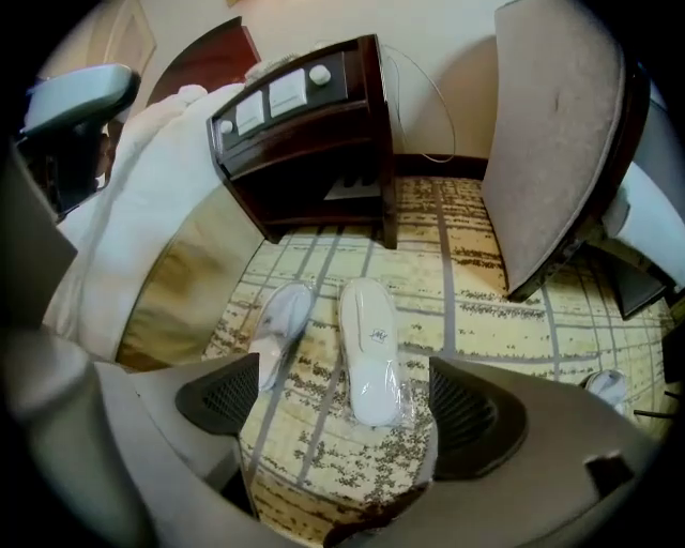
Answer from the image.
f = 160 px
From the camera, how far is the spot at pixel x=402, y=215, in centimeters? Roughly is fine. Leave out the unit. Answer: 55
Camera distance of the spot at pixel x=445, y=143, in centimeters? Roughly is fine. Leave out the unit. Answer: 53
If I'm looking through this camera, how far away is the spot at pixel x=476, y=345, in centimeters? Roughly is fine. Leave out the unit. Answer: 27
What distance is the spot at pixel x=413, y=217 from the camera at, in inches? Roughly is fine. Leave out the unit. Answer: 21
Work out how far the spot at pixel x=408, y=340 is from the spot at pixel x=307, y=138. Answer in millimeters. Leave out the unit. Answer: 479
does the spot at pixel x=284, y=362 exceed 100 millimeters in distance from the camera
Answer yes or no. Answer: Yes
